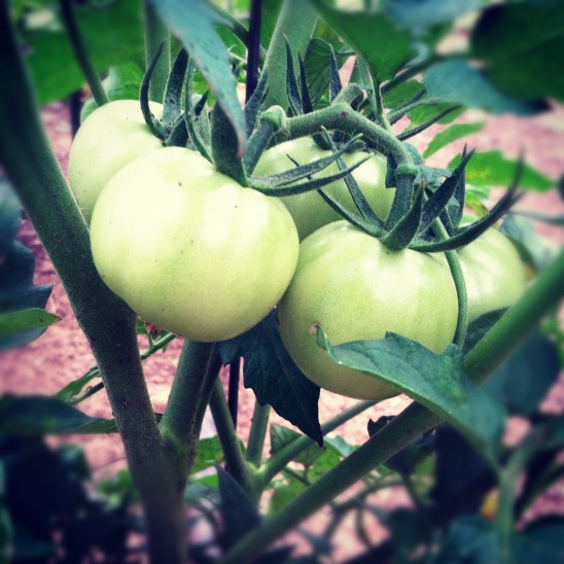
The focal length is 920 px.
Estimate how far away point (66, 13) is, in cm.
21.4
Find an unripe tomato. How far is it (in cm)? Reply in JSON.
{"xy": [191, 246], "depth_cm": 28.3}
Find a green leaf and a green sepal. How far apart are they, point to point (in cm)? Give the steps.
Green leaf: at (426, 382), depth ~ 28.0 cm
Green sepal: at (304, 172), depth ~ 30.4 cm
Difference in the image plane ~ 7.6 cm
Depth difference = 30.4 - 28.0 = 2.4 cm
Straight-line distance = sqrt(difference in the image plane**2 + depth difference**2) = sqrt(7.6**2 + 2.4**2) = 8.0 cm
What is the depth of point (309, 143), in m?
0.367
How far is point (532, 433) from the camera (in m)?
0.205
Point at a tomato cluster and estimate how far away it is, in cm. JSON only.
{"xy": [260, 255], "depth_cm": 29.0}
